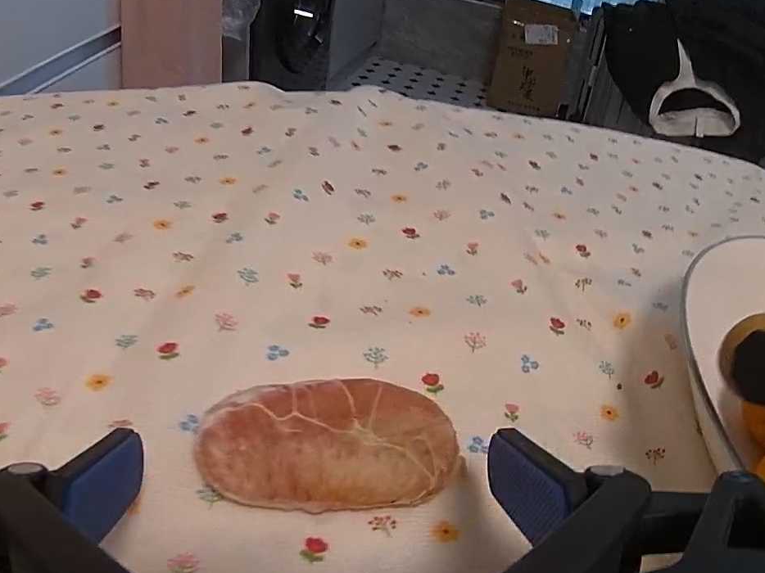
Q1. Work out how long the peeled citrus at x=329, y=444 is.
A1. ~73 millimetres

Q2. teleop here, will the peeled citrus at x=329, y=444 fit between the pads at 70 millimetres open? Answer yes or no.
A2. yes

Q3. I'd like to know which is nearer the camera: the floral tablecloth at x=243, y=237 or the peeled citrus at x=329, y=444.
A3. the peeled citrus

